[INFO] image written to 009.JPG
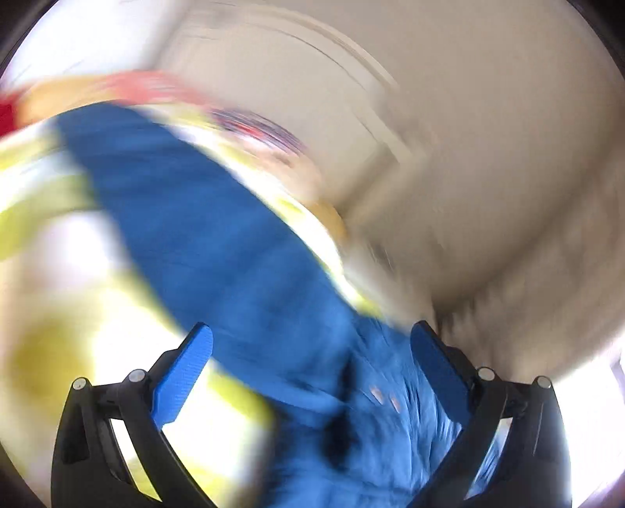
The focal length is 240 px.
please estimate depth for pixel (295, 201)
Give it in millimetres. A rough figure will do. The depth is 364 millimetres.
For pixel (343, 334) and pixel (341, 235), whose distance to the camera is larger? Pixel (341, 235), by depth.
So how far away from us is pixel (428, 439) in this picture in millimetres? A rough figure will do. 228 millimetres or so.
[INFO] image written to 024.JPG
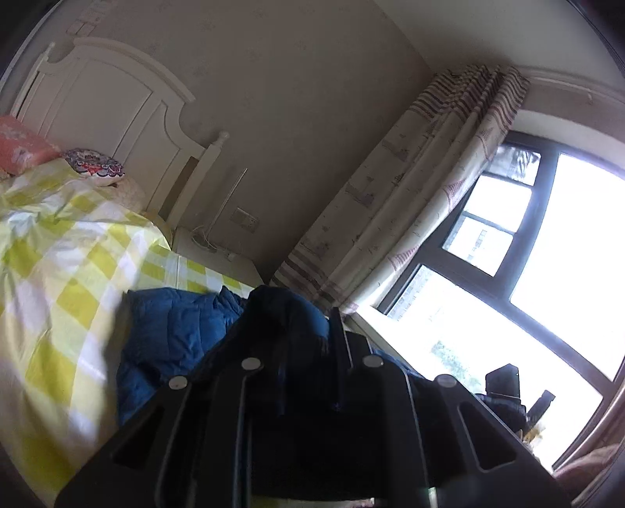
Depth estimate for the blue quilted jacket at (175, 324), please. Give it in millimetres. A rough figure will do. Maybe 300 millimetres.
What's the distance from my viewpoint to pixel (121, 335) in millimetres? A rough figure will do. Estimated at 235 millimetres.
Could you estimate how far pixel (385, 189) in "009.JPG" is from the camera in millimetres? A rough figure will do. Approximately 927 millimetres.
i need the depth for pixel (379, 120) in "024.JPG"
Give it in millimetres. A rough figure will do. Somewhere near 1423 millimetres.
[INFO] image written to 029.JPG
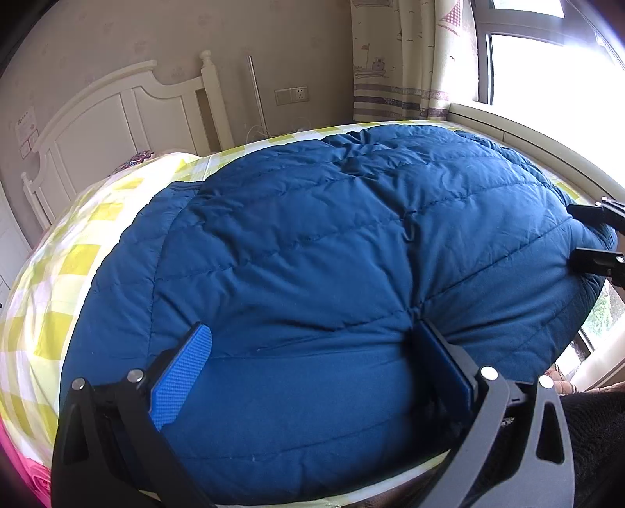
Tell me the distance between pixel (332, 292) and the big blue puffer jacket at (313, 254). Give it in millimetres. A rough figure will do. approx 23 millimetres
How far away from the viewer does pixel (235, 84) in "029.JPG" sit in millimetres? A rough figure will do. 901 millimetres.
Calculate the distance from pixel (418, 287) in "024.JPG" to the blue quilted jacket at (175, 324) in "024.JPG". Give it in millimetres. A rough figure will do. 1297 millimetres
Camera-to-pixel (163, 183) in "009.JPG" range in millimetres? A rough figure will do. Estimated at 177 millimetres.
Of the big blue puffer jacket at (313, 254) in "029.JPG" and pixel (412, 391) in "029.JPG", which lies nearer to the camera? Pixel (412, 391) in "029.JPG" is closer.
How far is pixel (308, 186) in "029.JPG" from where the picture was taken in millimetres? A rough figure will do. Roughly 157 millimetres from the viewpoint.
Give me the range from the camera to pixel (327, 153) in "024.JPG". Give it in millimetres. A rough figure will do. 1389 millimetres.
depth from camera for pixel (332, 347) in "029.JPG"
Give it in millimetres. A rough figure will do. About 100 millimetres.
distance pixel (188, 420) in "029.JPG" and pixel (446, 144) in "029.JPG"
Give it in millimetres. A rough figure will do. Estimated: 281 millimetres.
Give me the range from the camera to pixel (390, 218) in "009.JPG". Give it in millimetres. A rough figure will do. About 991 millimetres from the camera.
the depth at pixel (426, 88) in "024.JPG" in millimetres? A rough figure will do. It's 1276 millimetres away.
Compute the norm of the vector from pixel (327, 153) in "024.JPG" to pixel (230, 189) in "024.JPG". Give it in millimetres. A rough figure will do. About 625 millimetres apart.
